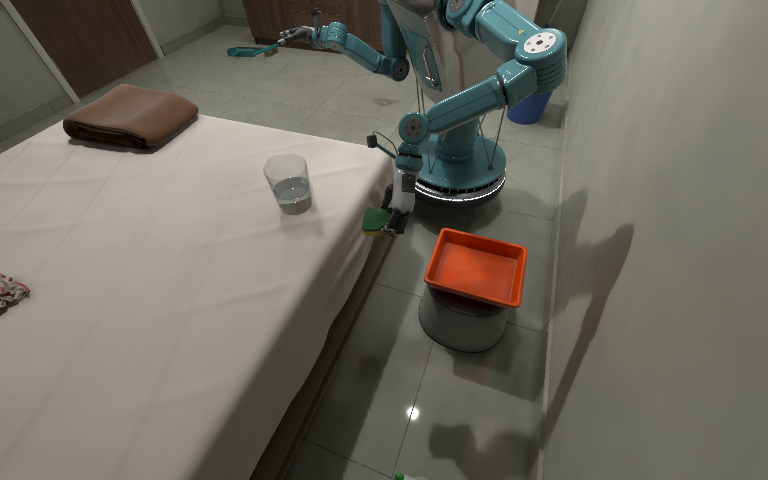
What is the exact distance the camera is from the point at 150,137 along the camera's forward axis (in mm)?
1284

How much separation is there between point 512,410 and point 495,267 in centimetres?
44.6

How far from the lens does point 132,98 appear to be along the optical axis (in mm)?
1419

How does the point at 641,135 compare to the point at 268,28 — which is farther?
the point at 268,28

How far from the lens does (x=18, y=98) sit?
2.30 m

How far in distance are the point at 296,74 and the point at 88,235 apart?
7.199ft

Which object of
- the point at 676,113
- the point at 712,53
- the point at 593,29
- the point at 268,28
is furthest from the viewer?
the point at 268,28

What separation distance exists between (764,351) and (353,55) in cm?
128.8

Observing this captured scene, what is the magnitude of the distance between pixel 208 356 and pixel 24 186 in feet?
3.41

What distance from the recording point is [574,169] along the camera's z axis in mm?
1488

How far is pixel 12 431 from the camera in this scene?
0.68 m

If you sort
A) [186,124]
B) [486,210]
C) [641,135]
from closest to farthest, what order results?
[641,135] → [186,124] → [486,210]

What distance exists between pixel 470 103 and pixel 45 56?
10.204 ft

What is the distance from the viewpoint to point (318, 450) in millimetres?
1040

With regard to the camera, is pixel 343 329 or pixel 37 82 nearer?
pixel 343 329

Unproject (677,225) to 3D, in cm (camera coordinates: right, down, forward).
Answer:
(48.1, -2.4, 57.5)

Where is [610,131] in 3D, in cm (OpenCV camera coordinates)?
(70.9, -34.0, 110.0)

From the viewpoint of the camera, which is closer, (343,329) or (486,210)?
(343,329)

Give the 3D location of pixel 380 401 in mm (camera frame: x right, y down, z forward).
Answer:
(-11, 517, 1125)

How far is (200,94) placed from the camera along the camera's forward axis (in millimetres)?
2615

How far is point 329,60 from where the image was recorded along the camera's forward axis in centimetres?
295.1

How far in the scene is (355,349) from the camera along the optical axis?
49.01 inches

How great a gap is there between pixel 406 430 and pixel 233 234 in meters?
0.78
